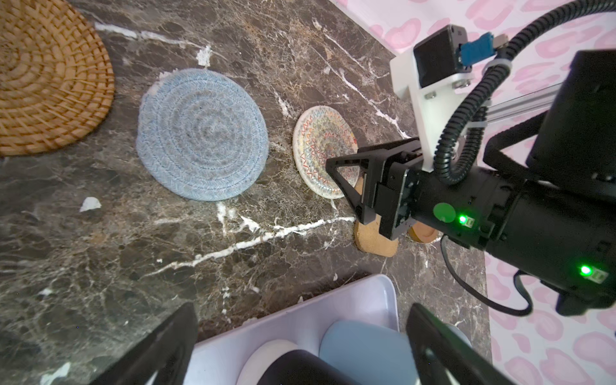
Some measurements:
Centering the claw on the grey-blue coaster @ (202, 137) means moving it 8.0 cm left and 4.5 cm up.
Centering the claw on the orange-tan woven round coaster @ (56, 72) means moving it 15.2 cm left and 9.0 cm up.
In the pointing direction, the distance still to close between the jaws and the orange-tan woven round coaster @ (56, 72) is 9.4 cm.
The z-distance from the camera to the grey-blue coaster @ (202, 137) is 18.1 cm.
